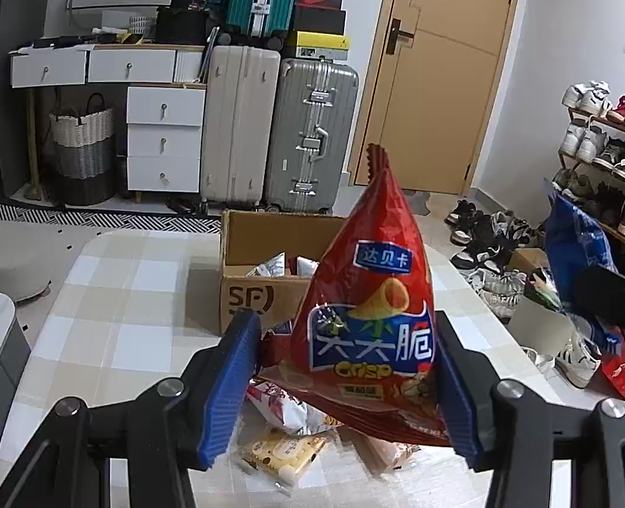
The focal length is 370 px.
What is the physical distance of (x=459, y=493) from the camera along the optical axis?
1.186 feet

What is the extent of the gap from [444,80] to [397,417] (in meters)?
2.650

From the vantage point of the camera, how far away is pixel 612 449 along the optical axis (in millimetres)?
49

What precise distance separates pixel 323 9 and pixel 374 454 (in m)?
1.855

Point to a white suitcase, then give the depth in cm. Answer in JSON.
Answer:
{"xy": [238, 128], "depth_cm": 163.1}

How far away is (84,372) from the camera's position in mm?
418

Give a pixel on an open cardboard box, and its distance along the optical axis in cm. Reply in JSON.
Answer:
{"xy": [255, 290], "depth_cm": 51.3}

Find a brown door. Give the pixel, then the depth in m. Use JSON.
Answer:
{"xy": [446, 33], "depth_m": 2.076}

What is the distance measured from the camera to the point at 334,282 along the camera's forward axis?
10.5 cm

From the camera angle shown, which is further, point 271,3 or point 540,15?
point 540,15

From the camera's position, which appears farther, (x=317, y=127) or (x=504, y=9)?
(x=504, y=9)

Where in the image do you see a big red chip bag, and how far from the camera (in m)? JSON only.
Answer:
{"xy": [369, 319], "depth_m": 0.098}

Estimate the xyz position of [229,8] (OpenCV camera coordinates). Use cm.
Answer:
(-42.4, -116.9, 145.8)

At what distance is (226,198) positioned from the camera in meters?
1.813

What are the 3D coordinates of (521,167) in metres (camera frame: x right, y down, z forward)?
(1.649, -0.663, 2.522)

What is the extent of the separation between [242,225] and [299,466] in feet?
1.366

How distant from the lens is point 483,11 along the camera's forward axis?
6.636ft

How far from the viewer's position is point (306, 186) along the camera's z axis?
5.942 feet

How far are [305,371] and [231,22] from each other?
1847mm

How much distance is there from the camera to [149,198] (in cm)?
197.7

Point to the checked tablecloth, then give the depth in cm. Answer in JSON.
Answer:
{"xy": [124, 325], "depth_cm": 51.1}

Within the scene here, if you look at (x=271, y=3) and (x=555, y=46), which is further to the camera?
(x=555, y=46)

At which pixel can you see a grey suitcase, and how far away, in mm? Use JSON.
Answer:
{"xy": [313, 134], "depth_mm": 1675}
